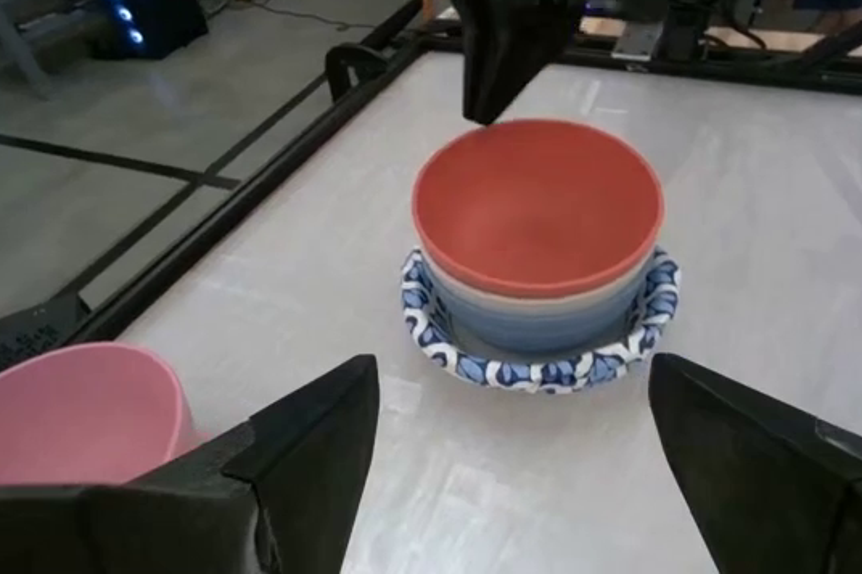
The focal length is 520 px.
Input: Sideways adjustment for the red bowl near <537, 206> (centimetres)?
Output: 4.2 centimetres to the right
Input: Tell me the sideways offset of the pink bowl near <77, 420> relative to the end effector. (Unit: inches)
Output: 9.9 inches to the left
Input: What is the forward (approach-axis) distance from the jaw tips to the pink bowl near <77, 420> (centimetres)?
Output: 17.5 centimetres
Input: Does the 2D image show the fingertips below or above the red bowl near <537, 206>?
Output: below
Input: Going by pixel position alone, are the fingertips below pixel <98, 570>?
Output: no
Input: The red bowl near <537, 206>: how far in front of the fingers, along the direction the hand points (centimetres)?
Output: 28.6 centimetres
